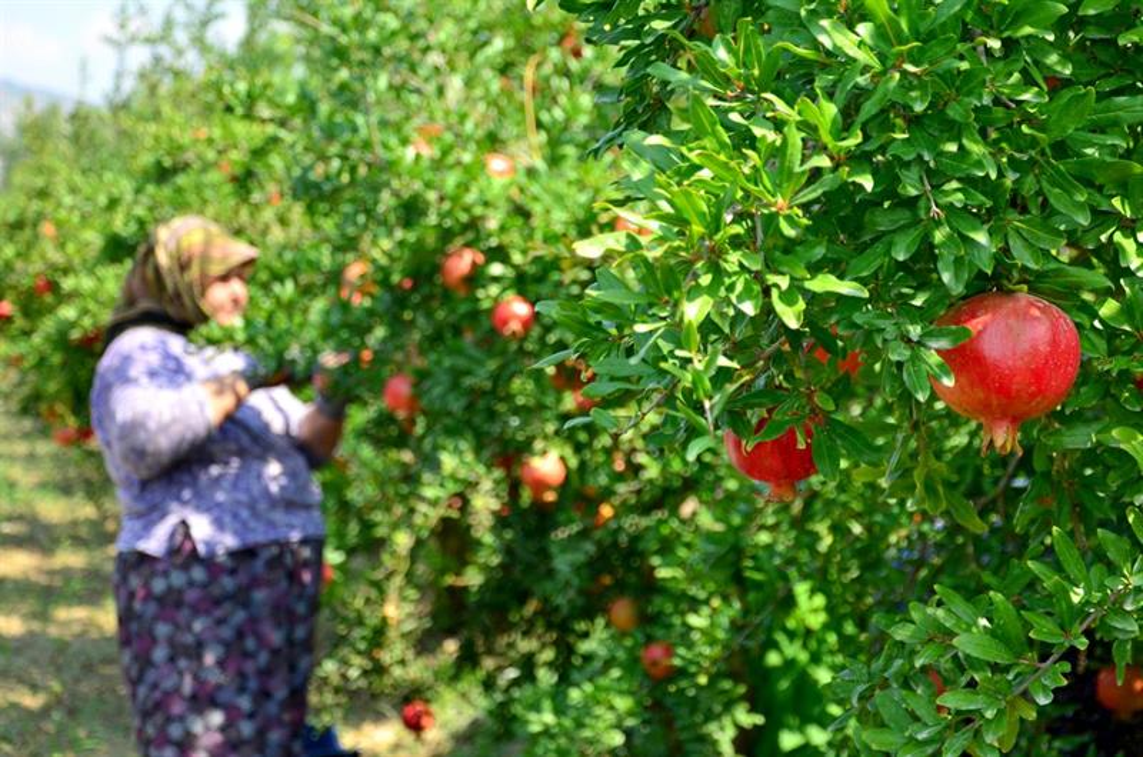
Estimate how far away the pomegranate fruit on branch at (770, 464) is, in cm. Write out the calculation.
Opposite edges: (730, 462), (814, 462)
True span: about 7.8 cm
Span in the image = 814 - 730 = 84 px
Focal length: about 1320 px
Distance from the camera = focal length * true span / span in the image = 1320 * 7.8 / 84 = 122.6 cm
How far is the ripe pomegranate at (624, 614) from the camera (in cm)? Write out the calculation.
Opposite edges: (622, 597), (622, 631)
True span: about 8.2 cm
Span in the image = 631 - 597 = 34 px
Distance from the camera = focal length * true span / span in the image = 1320 * 8.2 / 34 = 318.4 cm
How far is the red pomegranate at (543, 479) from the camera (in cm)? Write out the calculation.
Opposite edges: (547, 451), (547, 502)
True span: about 11.3 cm
Span in the image = 502 - 451 = 51 px
Distance from the camera = focal length * true span / span in the image = 1320 * 11.3 / 51 = 292.5 cm
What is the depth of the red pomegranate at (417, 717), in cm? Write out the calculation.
Opposite edges: (417, 699), (417, 735)
True span: about 11.4 cm
Span in the image = 735 - 699 = 36 px
Distance from the camera = focal length * true span / span in the image = 1320 * 11.4 / 36 = 418.0 cm
